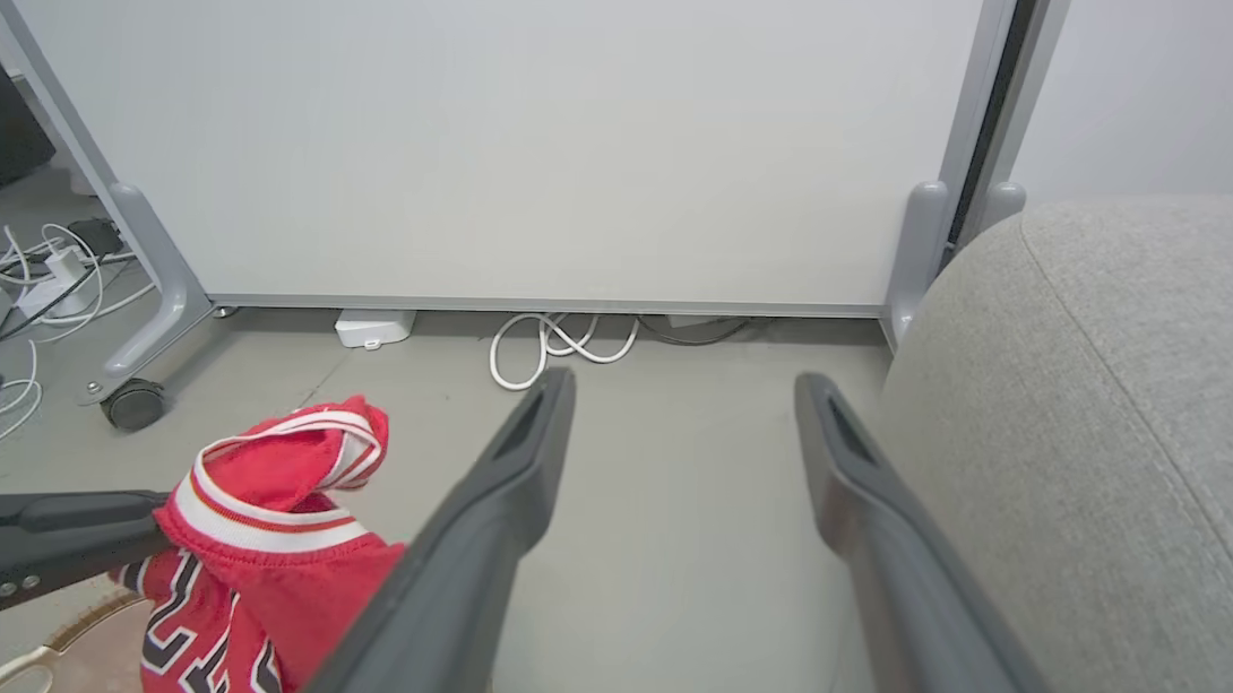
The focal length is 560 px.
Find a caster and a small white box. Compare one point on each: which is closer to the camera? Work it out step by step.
Caster: pixel (132, 408), depth ≈ 65.7 cm
Small white box: pixel (369, 329), depth ≈ 77.4 cm
Compare the depths: 65.7 < 77.4
Closer: caster
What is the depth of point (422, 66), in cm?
54.4
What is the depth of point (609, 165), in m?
0.60
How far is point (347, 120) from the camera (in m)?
0.58
